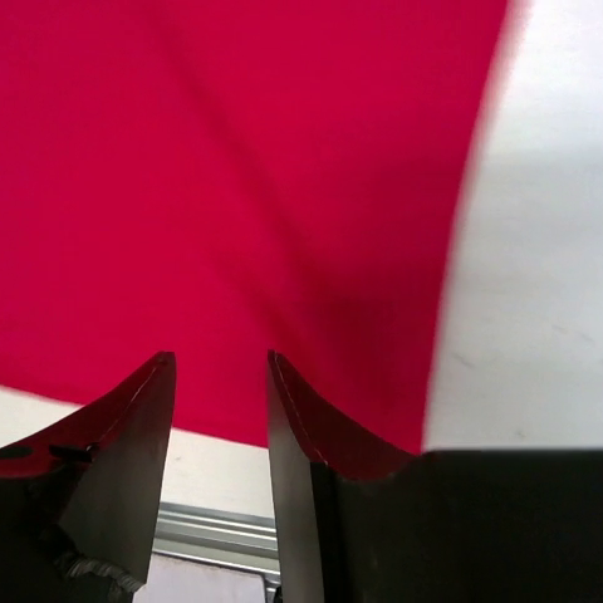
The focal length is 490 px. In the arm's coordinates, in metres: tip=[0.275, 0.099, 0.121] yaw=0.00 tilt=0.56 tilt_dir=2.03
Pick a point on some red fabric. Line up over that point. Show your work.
Red fabric: at (87, 185)
Going straight down, the gripper lands at: (286, 261)
Gap right in the picture ≈ -0.108 m
Gap up in the picture ≈ 0.033 m
Picture right, in the arm's axes = (cos(yaw), sin(yaw)) = (cos(0.00), sin(0.00)) = (1.000, 0.000)
Picture up, in the arm's axes = (-sin(yaw), cos(yaw)) = (0.000, 1.000)
Move = gap right × picture right + gap up × picture up = -0.108 × (1.000, 0.000) + 0.033 × (0.000, 1.000) = (-0.108, 0.033) m
Target = tip + move = (0.275, 0.099) + (-0.108, 0.033) = (0.167, 0.132) m
Distance to move = √((-0.108)² + 0.033²) = 0.113 m
Lined up before moving (within 0.02 m)? 0.113 ≥ 0.02, so no
